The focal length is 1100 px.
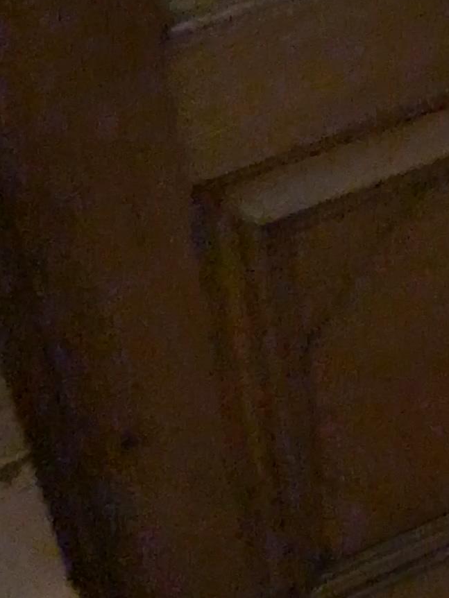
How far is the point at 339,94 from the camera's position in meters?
1.04

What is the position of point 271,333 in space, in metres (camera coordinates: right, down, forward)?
(0.05, 0.04, 1.17)

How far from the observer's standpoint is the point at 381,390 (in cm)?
130

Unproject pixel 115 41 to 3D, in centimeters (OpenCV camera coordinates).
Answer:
(-9, -22, 92)

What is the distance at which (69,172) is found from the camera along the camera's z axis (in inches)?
37.9

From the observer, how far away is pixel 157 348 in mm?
1109

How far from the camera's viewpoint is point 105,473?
1173 millimetres

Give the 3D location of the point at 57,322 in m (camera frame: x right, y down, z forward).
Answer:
(-0.16, 0.02, 1.04)

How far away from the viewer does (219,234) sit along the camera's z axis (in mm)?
1079

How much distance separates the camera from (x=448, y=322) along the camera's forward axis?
1287mm

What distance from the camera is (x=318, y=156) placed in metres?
1.08

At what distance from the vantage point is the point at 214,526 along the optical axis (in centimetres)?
129
